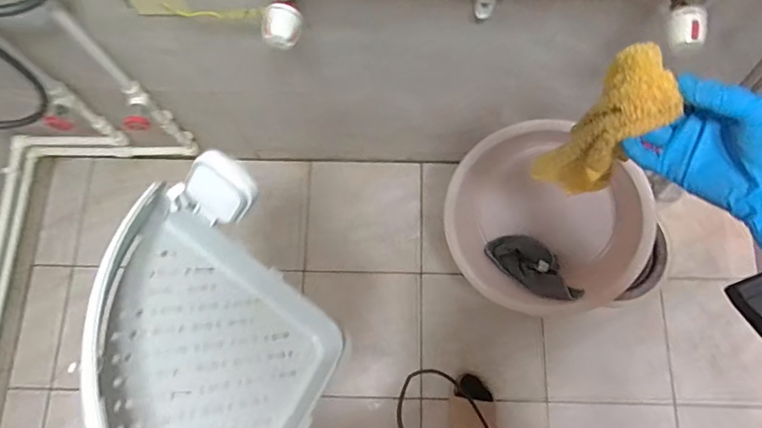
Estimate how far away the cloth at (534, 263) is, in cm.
99.2
